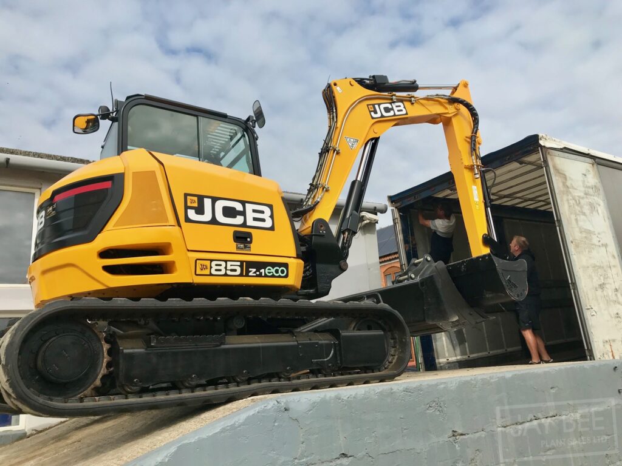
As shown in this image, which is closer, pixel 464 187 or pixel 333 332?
pixel 333 332

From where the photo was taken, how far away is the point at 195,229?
3.64 meters

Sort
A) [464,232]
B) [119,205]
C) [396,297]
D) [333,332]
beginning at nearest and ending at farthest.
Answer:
[119,205] → [333,332] → [396,297] → [464,232]

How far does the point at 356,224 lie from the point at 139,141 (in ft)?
7.71

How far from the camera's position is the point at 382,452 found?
314 cm

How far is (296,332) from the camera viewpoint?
4.11 meters

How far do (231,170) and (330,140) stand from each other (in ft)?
5.16

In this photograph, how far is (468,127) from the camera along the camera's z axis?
6.45m

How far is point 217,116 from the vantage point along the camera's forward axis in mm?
4645

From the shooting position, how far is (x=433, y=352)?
27.8 feet

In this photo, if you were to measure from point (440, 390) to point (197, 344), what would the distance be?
1.77 metres

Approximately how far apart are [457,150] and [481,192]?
2.08 ft

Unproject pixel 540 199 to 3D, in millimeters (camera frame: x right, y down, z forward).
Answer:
(4997, -719, 10539)

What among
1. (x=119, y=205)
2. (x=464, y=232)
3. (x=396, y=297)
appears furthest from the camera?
(x=464, y=232)

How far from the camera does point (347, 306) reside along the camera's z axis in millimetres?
4203

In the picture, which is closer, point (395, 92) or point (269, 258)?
point (269, 258)

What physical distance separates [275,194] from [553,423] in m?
3.04

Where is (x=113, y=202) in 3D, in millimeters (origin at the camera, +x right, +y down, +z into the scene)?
(-1435, -223, 3520)

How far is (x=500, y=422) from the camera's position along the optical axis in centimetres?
375

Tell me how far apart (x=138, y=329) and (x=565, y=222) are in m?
5.49

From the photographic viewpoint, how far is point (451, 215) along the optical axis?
9.30m

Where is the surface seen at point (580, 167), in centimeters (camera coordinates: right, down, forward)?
(387, -94, 696)

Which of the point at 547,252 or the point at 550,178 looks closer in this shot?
the point at 550,178
